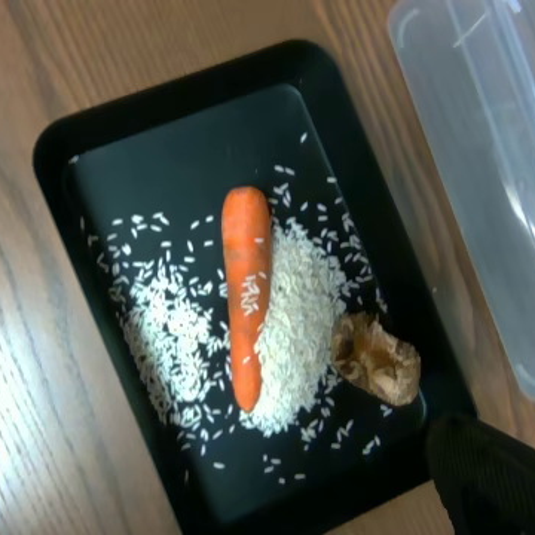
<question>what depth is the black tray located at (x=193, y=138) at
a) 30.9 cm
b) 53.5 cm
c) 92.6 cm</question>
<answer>a</answer>
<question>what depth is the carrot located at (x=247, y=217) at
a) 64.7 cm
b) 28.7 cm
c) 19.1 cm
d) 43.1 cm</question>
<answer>b</answer>
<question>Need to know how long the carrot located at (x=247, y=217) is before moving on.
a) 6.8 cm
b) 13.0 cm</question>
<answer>b</answer>
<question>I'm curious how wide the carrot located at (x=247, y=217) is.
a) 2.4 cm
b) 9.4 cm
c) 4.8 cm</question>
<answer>a</answer>
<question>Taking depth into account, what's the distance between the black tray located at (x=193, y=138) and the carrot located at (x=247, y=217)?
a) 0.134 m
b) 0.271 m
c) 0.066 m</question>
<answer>c</answer>
